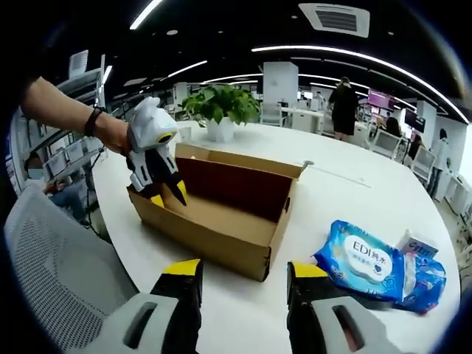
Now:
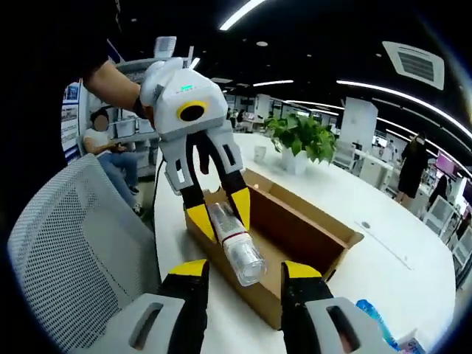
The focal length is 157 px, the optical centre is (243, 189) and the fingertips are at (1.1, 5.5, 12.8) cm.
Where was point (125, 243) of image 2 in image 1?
[96, 266]
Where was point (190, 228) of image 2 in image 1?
[144, 217]
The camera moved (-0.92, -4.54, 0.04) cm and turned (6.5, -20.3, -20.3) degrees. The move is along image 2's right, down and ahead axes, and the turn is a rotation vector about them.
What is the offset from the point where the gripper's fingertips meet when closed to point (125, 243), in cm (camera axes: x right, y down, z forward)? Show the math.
Same point in image 1: (96, 266)
Lens distortion: too large to triangulate
Depth by eye ≈ 21.1 cm
Right of the camera ≈ -21.2 cm
Down from the camera ≈ 9.7 cm
From the fingertips = (right, down, depth) - fingertips = (-21.2, 9.7, 21.1) - (1.1, 5.5, 12.8) = (-22.3, 4.2, 8.3) cm
Between the fingers? no
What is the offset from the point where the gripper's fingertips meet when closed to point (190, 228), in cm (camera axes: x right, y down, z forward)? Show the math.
Same point in image 1: (144, 217)
Lens distortion: too large to triangulate
Depth by eye ≈ 32.4 cm
Right of the camera ≈ -11.6 cm
Down from the camera ≈ 8.6 cm
From the fingertips = (right, down, depth) - fingertips = (-11.6, 8.6, 32.4) - (1.1, 5.5, 12.8) = (-12.7, 3.1, 19.6) cm
Between the fingers? no
